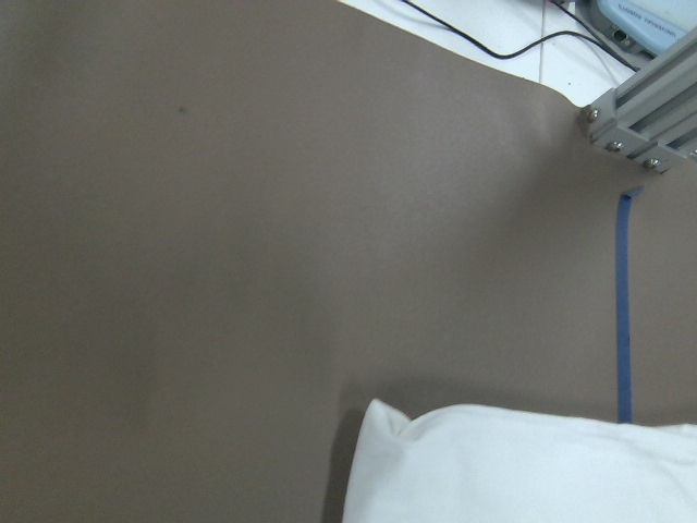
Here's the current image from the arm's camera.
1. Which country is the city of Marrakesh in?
Marrakesh is in Morocco.
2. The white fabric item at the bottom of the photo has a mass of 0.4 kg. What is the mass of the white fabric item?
The white fabric item has a mass of 0.4 kg.
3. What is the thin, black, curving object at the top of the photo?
A cable
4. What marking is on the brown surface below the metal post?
A straight blue stripe
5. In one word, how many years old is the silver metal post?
Unknown; the photo can't tell.
6. whether the aluminium frame post located at (643,109) is farther from the viewer than point (43,293)
True or false?
True
7. How much further from the camera does point (536,295) appear to be than the spot located at (523,470) (centimeters)?
3.8 cm
8. What's the range from the camera to point (247,92) (centimeters)?
26.4 cm
